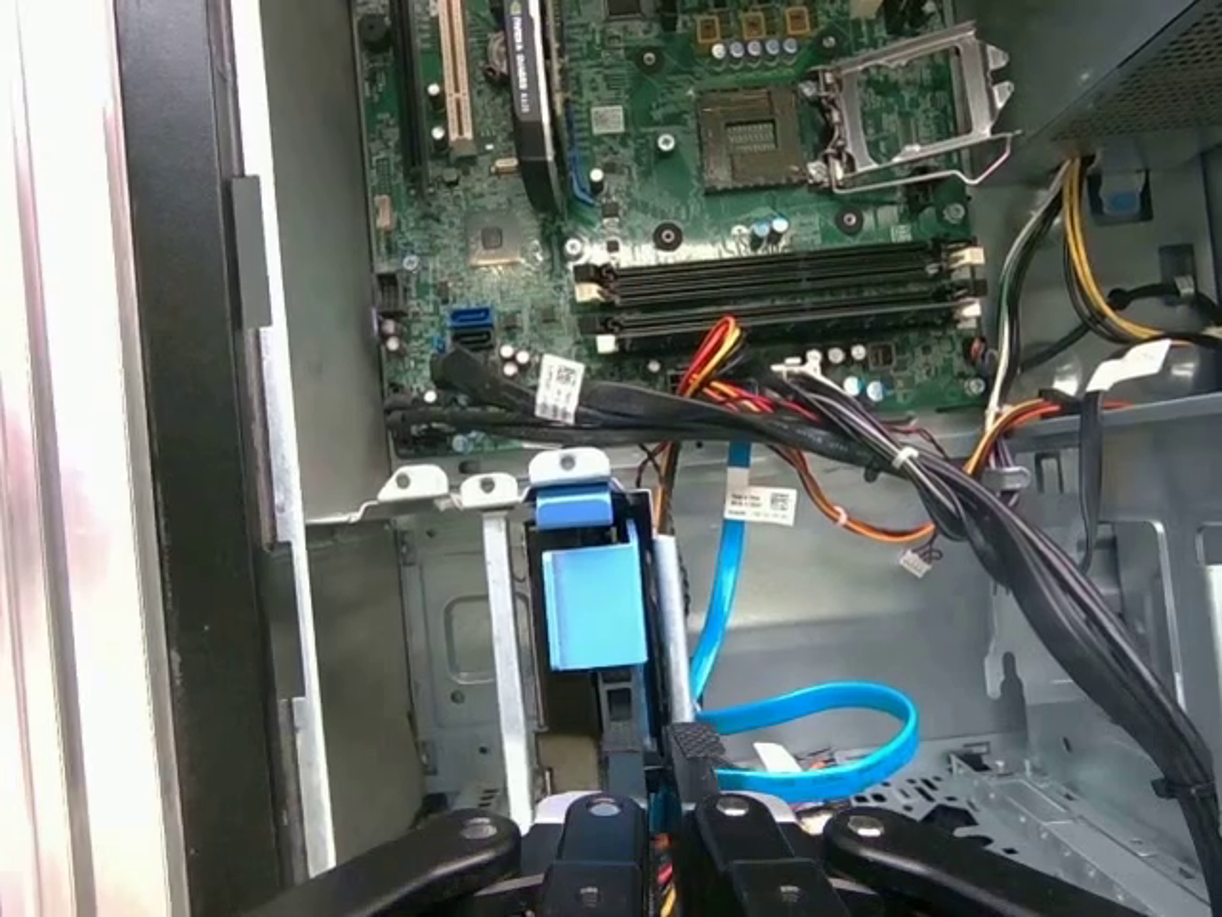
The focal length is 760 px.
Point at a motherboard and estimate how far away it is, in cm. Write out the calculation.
Location: (600, 180)
Edge pixels: (371, 206), (967, 206)
Apparent span = 967 - 371 = 596 px
Actual span ~ 24.3 cm
Distance from the camera = focal length * actual span / apparent span = 760 * 24.3 / 596 = 31.0 cm
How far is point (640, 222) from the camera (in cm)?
31.0
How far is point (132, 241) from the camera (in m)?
0.15
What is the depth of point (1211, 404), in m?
0.19
